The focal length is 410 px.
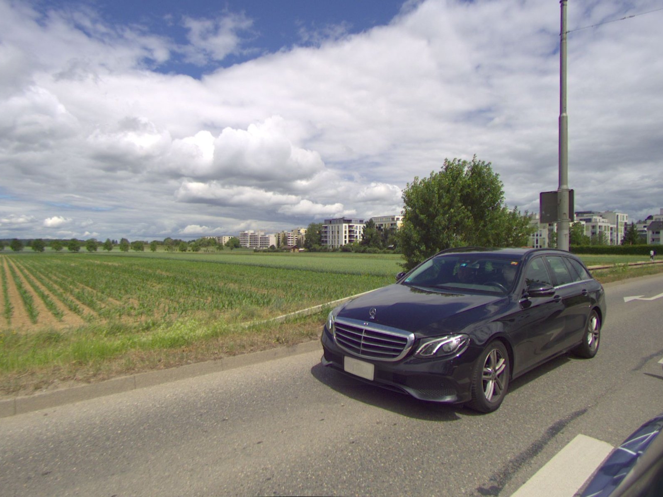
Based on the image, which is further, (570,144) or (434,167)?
(570,144)

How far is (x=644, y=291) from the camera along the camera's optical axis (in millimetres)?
13955

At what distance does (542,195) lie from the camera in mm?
17591

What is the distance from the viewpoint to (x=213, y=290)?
23.4m

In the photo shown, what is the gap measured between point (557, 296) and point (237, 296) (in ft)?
51.5

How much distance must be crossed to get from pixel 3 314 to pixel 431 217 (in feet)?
54.5

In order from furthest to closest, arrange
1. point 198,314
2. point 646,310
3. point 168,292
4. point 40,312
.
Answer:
1. point 168,292
2. point 40,312
3. point 198,314
4. point 646,310

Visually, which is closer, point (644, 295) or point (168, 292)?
point (644, 295)

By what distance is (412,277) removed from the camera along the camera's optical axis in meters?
5.58

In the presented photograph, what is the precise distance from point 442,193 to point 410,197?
65.4 inches

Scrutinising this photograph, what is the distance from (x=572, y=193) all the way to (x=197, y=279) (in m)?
23.1

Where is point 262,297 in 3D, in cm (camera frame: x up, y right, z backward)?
(-227, -333, -1952)

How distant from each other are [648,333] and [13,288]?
3175 centimetres

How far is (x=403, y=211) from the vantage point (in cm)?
1125

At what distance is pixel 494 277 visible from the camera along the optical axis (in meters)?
6.94

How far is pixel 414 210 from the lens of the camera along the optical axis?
36.0 ft

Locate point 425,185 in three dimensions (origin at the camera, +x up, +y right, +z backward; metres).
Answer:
(1.55, 2.38, -10.63)

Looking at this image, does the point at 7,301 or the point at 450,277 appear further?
the point at 7,301

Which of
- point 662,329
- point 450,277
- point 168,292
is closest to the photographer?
point 450,277

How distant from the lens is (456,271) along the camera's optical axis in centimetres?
630

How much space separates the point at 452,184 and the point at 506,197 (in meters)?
2.03

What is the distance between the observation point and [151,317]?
1431cm

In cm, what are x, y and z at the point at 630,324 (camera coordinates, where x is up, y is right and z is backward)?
(-137, 562, -823)
